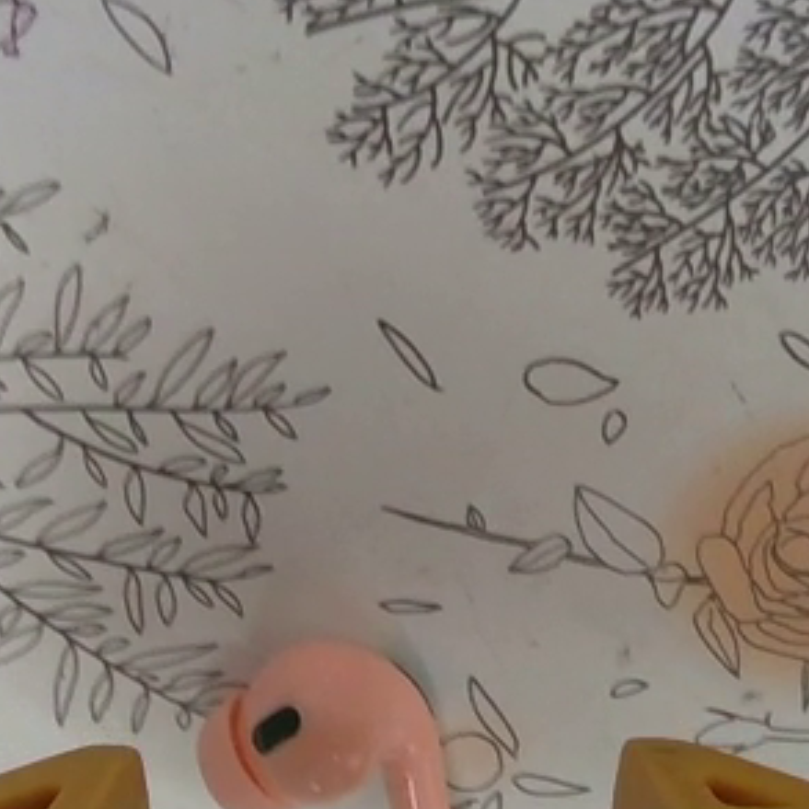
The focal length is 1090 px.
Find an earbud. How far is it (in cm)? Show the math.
Position in the image: (327, 719)
Edge pixels: (227, 704), (447, 786)
Size in the image = √((447 - 227)² + (786 - 704)²) = 235 px
True size ≈ 2.5 cm
Distance from the camera = focal length × true size / size in the image = 1090 × 2.5 / 235 = 11.6 cm
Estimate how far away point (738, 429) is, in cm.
10.4
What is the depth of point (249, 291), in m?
0.099
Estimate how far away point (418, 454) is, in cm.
10.5
